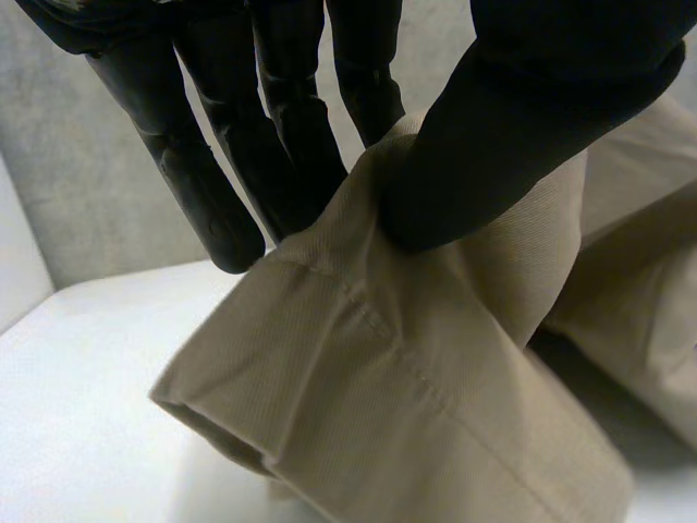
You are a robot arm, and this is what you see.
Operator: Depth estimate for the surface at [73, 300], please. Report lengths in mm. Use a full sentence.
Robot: The photo places the surface at [73, 300] at a depth of 617 mm.
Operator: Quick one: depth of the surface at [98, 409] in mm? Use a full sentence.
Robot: The surface at [98, 409] appears at a camera distance of 343 mm.
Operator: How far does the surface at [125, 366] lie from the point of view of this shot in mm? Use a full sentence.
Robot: The range from the camera to the surface at [125, 366] is 405 mm.
